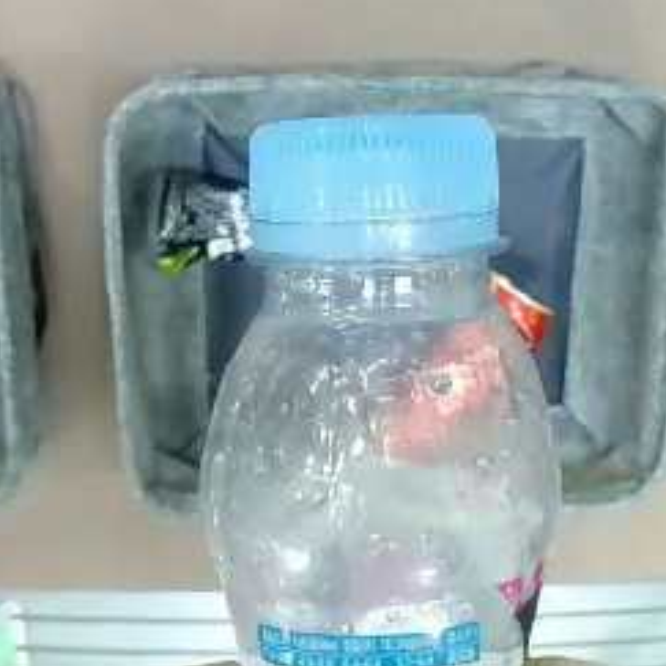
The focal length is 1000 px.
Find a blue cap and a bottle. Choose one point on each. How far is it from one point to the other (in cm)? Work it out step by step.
Blue cap: pixel (374, 185), depth ≈ 10.2 cm
Bottle: pixel (382, 475), depth ≈ 9.9 cm
Offset across the image ≈ 3.0 cm
Depth offset = 10.2 - 9.9 = 0.3 cm
Distance = sqrt(offset across the image^2 + depth offset^2) = sqrt(3.0^2 + 0.3^2) = 3.0 cm
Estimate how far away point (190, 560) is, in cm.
59.6
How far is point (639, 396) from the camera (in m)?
0.530
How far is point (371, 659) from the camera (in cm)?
10.0
